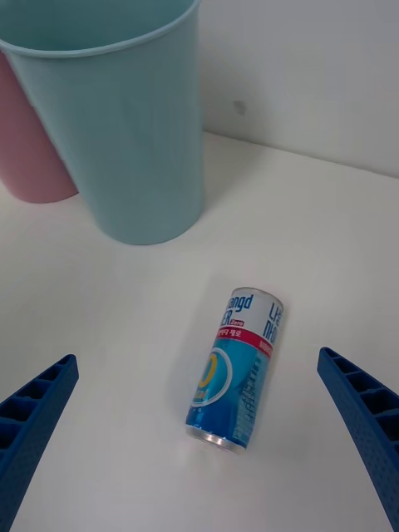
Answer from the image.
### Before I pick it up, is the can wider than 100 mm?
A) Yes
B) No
B)

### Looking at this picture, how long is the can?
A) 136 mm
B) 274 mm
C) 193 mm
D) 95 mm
A)

